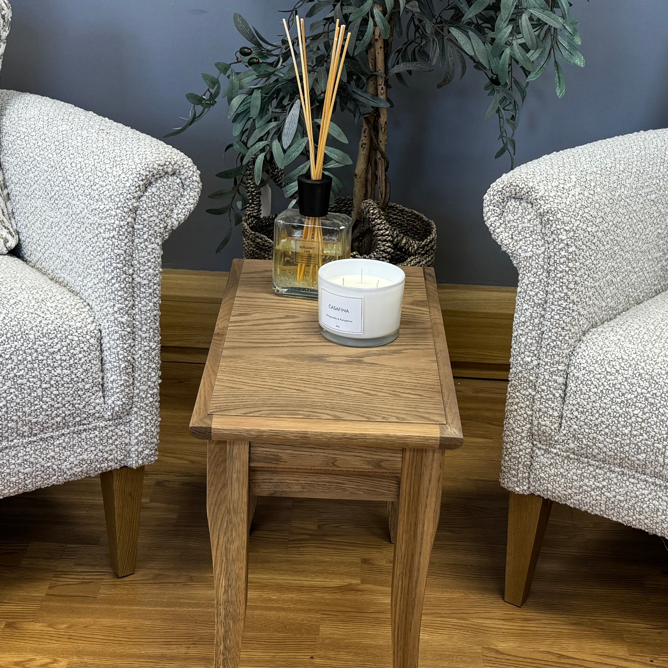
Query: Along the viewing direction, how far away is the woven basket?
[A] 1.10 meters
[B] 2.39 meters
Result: B
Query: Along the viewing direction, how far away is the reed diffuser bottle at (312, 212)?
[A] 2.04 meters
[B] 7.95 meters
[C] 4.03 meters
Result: A
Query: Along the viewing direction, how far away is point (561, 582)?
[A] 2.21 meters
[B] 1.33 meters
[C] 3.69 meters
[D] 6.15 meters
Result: A
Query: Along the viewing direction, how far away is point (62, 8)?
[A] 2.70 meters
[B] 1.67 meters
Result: A
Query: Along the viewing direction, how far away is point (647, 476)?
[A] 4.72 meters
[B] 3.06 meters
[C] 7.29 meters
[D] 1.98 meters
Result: D
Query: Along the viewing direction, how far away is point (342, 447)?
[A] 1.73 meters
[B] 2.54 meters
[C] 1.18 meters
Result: A
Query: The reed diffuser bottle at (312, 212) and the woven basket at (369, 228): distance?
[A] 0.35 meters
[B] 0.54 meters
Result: A
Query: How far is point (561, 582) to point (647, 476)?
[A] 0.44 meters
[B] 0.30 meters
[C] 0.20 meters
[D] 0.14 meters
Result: B
